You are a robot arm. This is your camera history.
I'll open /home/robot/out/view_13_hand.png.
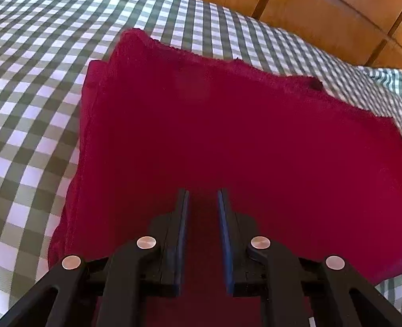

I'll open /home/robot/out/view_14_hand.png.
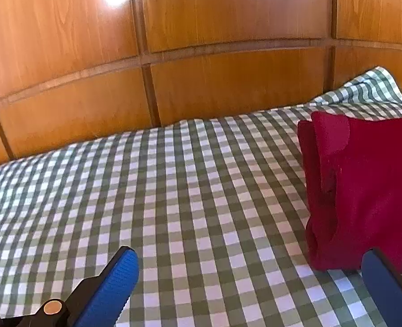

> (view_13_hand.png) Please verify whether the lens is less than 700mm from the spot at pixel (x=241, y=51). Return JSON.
{"value": true}
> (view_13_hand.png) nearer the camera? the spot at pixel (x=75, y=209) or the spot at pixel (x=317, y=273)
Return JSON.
{"value": "spot at pixel (x=317, y=273)"}
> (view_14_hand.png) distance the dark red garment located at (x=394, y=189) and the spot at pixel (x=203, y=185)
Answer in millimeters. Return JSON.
{"value_mm": 235}
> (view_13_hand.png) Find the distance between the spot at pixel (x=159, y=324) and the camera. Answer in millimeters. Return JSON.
{"value_mm": 103}
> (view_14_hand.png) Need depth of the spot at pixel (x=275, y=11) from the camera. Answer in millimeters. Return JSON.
{"value_mm": 462}
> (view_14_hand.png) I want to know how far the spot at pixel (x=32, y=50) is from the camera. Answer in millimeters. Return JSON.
{"value_mm": 456}
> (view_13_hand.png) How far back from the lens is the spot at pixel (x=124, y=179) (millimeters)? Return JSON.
{"value_mm": 133}
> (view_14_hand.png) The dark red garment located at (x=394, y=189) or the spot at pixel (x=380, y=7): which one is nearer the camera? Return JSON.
{"value": "dark red garment located at (x=394, y=189)"}
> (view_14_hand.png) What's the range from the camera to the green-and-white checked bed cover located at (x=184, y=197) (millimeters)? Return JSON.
{"value_mm": 352}
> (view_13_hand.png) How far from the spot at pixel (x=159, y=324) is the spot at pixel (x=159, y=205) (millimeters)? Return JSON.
{"value_mm": 66}
